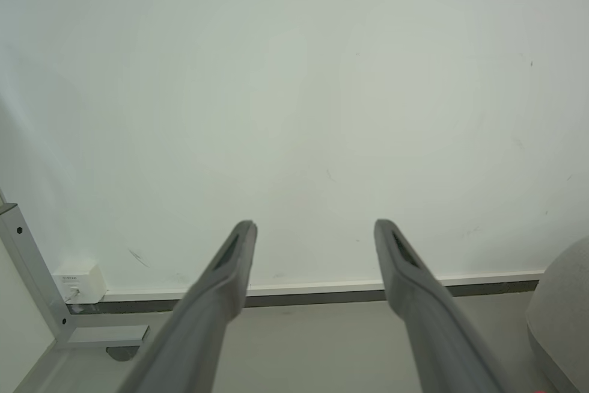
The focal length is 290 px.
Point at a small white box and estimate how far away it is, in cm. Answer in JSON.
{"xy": [79, 278], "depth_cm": 66.9}
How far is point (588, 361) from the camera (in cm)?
45.1
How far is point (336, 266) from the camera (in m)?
0.76
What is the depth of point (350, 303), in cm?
81.1
